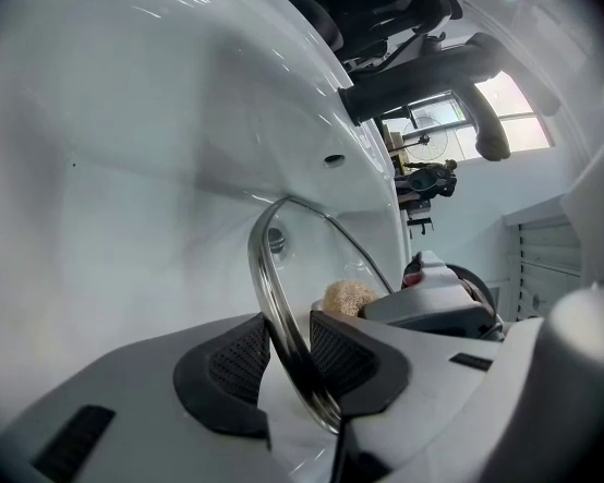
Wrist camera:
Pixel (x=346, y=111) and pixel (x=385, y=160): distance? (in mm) 228 millimetres
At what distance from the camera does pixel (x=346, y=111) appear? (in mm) 134 millimetres
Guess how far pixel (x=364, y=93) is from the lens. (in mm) 117 millimetres
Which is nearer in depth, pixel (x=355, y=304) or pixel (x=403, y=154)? pixel (x=355, y=304)
